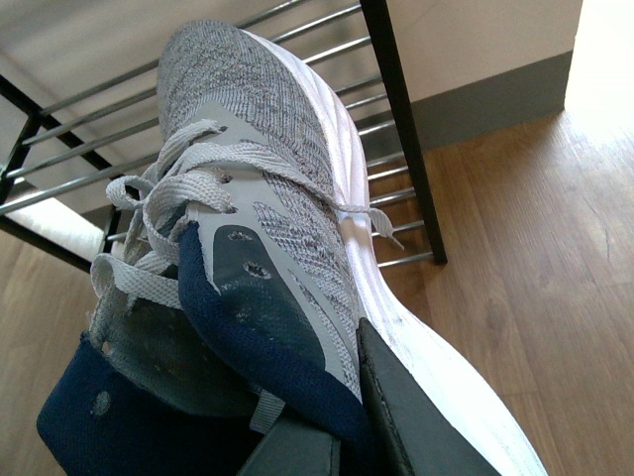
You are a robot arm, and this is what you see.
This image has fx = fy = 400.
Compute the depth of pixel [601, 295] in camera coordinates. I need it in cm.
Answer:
Depth: 52.6 cm.
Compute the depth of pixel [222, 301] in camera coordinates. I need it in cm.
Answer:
Depth: 6.8 cm.
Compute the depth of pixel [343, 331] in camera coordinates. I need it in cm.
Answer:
Depth: 8.3 cm.
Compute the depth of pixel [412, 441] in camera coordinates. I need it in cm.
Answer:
Depth: 6.0 cm.
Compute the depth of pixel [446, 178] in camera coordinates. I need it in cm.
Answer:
Depth: 68.5 cm.
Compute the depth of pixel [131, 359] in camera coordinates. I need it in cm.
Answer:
Depth: 10.6 cm.
